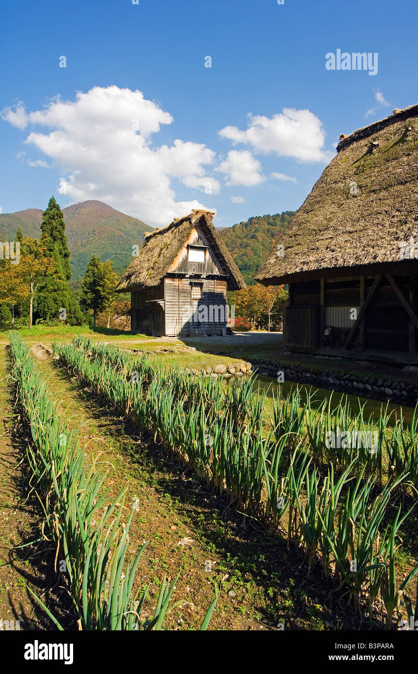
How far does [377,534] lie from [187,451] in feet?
5.65

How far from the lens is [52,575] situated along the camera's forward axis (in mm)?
2414

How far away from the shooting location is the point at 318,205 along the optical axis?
1180 cm

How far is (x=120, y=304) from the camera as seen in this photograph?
33.0 metres

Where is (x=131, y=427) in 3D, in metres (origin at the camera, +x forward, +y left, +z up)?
(5.02, 1.02, -1.20)

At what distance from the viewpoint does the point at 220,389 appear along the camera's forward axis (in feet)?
15.1

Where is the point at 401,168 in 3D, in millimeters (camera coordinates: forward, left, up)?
(9711, -4906, 4307)

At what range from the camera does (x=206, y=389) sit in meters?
5.00

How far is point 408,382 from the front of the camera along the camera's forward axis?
6945mm

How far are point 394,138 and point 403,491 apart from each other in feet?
36.6

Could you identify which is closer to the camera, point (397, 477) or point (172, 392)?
point (397, 477)

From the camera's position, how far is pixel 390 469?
10.2 ft

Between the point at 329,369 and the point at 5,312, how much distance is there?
21.4 m

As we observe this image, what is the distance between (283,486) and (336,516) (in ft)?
2.72

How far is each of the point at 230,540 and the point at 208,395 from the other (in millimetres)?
2203

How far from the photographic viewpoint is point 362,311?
9633mm

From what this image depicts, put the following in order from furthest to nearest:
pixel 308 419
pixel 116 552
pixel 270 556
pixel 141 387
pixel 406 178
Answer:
pixel 406 178 → pixel 141 387 → pixel 308 419 → pixel 270 556 → pixel 116 552

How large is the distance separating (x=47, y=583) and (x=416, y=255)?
7.88 metres

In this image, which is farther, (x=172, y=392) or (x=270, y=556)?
(x=172, y=392)

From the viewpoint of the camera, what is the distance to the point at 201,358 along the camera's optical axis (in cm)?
1071

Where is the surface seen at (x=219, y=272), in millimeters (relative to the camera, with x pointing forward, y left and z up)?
(19266, -515, 3273)

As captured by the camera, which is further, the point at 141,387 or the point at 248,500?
the point at 141,387

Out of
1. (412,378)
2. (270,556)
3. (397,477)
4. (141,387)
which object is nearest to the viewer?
(270,556)
